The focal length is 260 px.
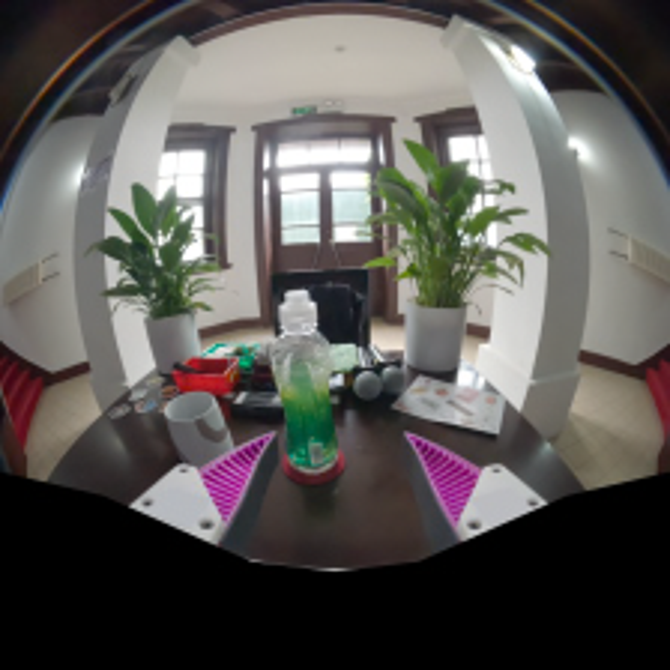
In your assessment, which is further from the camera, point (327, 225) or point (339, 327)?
point (327, 225)

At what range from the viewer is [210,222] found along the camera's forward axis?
3219 mm

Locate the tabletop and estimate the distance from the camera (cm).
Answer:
(330, 515), 25.1 cm

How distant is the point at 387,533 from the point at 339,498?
0.080 m

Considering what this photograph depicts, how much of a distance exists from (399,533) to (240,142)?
4.225 m

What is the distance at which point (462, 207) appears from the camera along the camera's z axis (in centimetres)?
53.0

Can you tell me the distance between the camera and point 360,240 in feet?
11.753

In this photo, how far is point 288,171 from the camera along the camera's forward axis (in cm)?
322.8

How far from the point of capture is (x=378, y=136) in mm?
2911

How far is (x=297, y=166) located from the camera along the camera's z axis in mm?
3195

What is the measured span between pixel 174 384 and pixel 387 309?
3347 mm

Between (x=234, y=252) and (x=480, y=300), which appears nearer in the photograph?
(x=480, y=300)

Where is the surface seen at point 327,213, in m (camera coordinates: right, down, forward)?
(-0.131, -1.707, 3.460)

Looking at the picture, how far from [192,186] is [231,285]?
1658 mm

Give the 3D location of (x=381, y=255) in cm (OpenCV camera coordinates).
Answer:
(64.6, -112.6, 363.4)

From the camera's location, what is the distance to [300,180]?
3302mm

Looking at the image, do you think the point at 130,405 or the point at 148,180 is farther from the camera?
the point at 148,180

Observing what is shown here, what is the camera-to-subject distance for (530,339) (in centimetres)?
98.0
